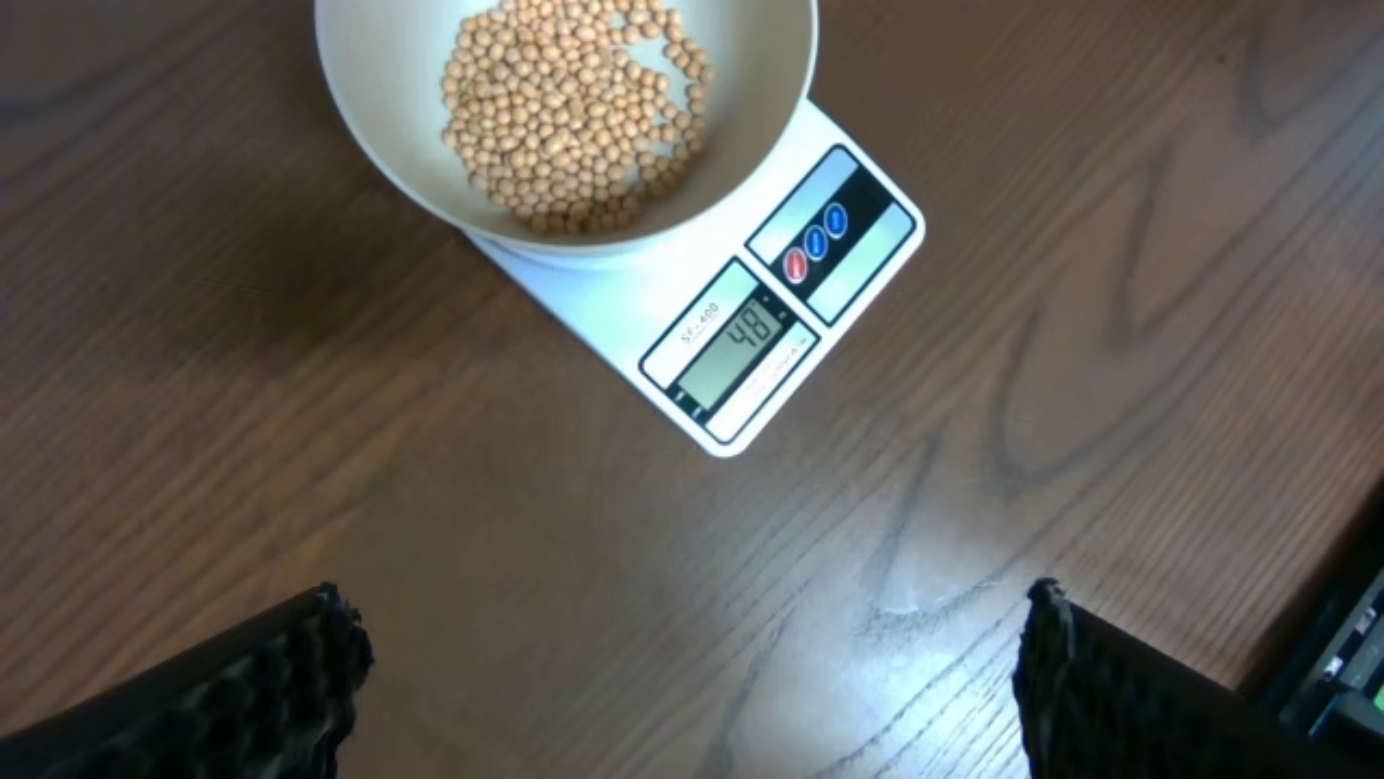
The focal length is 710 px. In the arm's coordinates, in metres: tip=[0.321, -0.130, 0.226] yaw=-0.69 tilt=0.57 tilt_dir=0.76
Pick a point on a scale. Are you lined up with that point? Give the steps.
Scale: pixel (719, 317)
Spot straight below the gripper: (653, 518)
Gap right in the picture ≈ 0.028 m
Gap up in the picture ≈ 0.090 m
Picture right, in the arm's axes = (cos(yaw), sin(yaw)) = (cos(-0.69), sin(-0.69)) = (0.771, -0.637)
Picture up, in the arm's axes = (-sin(yaw), cos(yaw)) = (0.637, 0.771)
Move = gap right × picture right + gap up × picture up = 0.028 × (0.771, -0.637) + 0.090 × (0.637, 0.771) = (0.079, 0.052) m
New position = tip + move = (0.321, -0.130) + (0.079, 0.052) = (0.400, -0.078) m
Length of the move = √(0.079² + 0.052²) = 0.095 m
Lined up (within 0.02 m)? 0.095 ≥ 0.02, so no
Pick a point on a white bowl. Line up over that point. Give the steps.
White bowl: pixel (386, 40)
Spot straight below the gripper: (653, 518)
Gap right in the picture ≈ -0.102 m
Gap up in the picture ≈ 0.177 m
Picture right, in the arm's axes = (cos(yaw), sin(yaw)) = (cos(-0.69), sin(-0.69)) = (0.771, -0.637)
Picture up, in the arm's axes = (-sin(yaw), cos(yaw)) = (0.637, 0.771)
Move = gap right × picture right + gap up × picture up = -0.102 × (0.771, -0.637) + 0.177 × (0.637, 0.771) = (0.034, 0.201) m
New position = tip + move = (0.321, -0.130) + (0.034, 0.201) = (0.355, 0.071) m
Length of the move = √(0.034² + 0.201²) = 0.204 m
Lined up to begin with (within 0.02 m)? 0.204 ≥ 0.02, so no
